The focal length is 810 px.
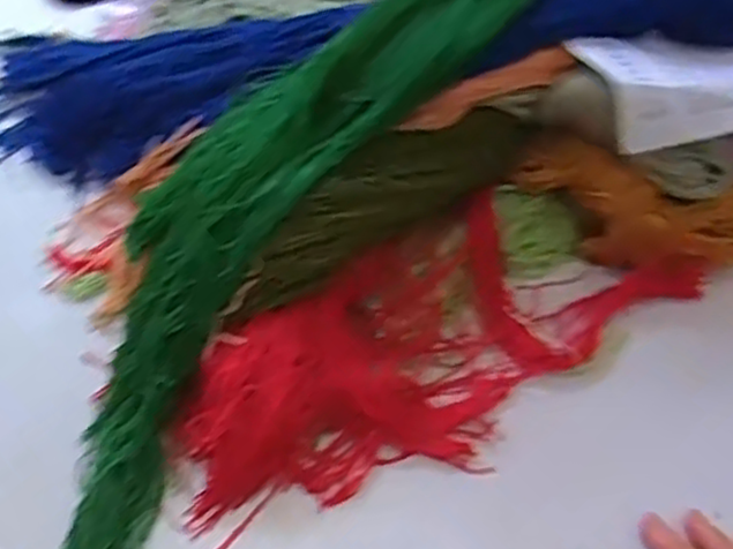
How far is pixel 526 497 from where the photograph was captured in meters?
0.470

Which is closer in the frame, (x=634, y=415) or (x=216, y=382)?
(x=216, y=382)

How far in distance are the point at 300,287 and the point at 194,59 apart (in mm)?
172

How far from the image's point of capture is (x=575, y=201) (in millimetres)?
516

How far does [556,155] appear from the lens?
504 millimetres

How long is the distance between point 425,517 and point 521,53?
0.883 feet

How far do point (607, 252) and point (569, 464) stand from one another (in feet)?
0.436

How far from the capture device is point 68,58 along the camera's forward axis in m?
0.545

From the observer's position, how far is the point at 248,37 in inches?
19.69

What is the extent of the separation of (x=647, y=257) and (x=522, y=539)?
7.23 inches

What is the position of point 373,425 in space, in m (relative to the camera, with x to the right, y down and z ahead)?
(0.003, 0.085, 0.468)

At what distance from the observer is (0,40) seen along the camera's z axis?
22.96 inches

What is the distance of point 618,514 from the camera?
1.562 ft

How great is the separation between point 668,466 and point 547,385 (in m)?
0.083

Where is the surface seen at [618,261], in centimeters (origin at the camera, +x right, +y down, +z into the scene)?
(15.6, -0.9, 51.9)

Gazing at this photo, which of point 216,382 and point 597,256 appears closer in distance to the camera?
point 216,382

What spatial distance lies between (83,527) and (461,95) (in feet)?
1.051

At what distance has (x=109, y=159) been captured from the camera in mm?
530

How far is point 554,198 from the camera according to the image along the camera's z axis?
0.524m

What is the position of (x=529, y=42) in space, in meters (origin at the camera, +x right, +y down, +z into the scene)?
(0.093, -0.134, 0.473)

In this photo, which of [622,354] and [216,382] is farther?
[622,354]
